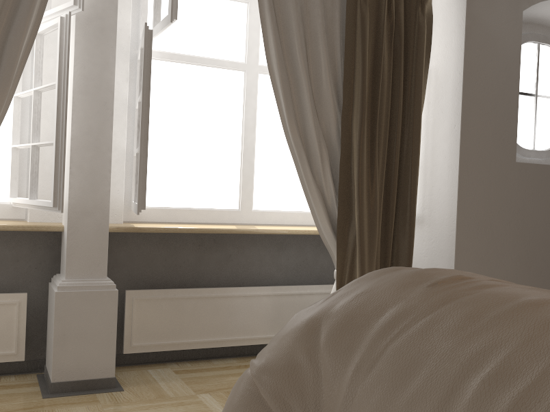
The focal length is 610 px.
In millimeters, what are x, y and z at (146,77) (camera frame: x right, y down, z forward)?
(-611, -613, 2870)

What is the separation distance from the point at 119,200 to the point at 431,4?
203 centimetres

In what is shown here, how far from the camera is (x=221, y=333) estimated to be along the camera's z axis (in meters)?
3.57

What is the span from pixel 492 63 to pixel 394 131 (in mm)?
698

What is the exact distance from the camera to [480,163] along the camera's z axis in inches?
132

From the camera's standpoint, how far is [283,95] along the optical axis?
9.85 ft

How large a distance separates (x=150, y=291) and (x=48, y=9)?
1569 millimetres

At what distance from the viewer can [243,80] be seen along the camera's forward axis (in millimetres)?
3833

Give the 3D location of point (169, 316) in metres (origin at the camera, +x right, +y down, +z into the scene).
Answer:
(-0.60, 0.63, 3.43)

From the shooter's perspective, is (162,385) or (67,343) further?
(162,385)

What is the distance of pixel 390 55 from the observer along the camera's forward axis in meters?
3.23

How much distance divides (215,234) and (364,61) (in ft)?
4.40

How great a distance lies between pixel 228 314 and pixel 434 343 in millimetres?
2953

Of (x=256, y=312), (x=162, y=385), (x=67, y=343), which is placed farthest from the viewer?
(x=256, y=312)

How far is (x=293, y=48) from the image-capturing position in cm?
303

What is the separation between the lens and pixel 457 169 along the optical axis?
3291 millimetres

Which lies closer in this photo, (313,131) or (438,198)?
(313,131)

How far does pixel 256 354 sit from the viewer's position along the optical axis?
149 inches

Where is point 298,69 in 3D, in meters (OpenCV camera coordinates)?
(0.12, -0.68, 3.03)

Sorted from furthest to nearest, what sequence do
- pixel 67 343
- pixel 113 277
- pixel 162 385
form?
pixel 113 277, pixel 162 385, pixel 67 343

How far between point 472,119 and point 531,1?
0.81 metres

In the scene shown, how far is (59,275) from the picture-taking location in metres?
3.08

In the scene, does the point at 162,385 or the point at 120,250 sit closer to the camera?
the point at 162,385
